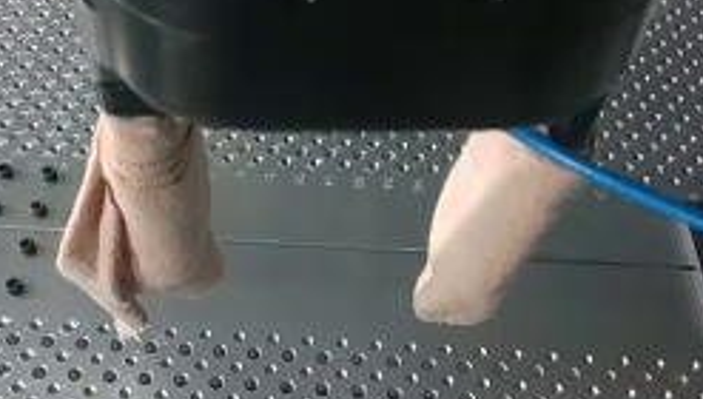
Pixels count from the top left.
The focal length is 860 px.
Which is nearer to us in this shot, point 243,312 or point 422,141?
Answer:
Point 243,312
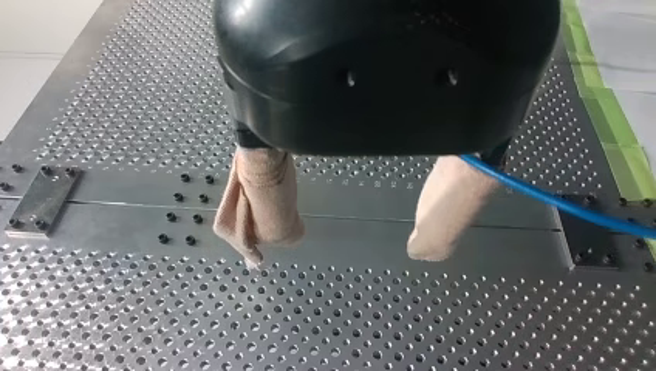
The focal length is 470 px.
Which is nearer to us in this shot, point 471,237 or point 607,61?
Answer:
Point 471,237
